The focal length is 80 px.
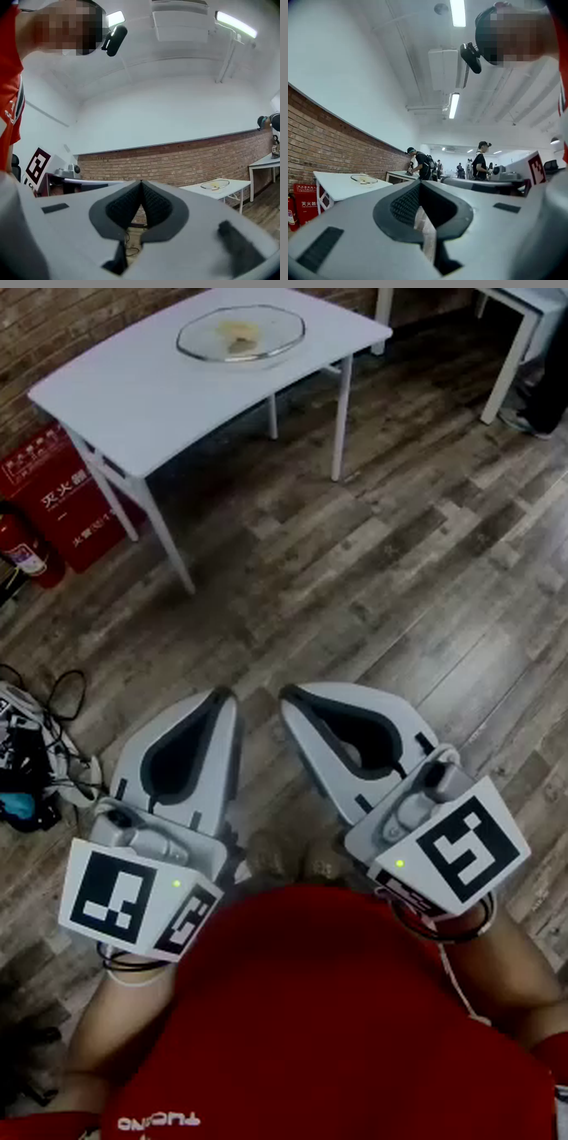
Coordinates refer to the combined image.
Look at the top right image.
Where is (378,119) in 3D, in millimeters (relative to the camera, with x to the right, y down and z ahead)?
(-932, -395, 1381)

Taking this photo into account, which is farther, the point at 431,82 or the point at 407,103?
the point at 407,103

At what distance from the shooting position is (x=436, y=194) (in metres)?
0.080

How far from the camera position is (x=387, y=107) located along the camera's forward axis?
1.627 metres

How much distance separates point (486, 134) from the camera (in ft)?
12.533

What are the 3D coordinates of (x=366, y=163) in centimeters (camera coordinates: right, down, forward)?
(-114.1, 45.4, 127.2)

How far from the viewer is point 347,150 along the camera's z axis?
899 mm

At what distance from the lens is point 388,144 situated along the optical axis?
70.48 inches

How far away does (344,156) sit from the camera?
84.1 centimetres

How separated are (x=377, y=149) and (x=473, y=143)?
3919 mm

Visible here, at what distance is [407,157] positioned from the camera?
333.4 centimetres

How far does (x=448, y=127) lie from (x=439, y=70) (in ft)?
9.656

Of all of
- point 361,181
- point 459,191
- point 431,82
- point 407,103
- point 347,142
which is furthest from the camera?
point 407,103

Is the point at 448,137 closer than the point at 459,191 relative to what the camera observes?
No

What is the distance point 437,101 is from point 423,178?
8.620 feet

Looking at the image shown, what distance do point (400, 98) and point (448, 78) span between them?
1.390 meters

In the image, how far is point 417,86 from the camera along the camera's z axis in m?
2.105

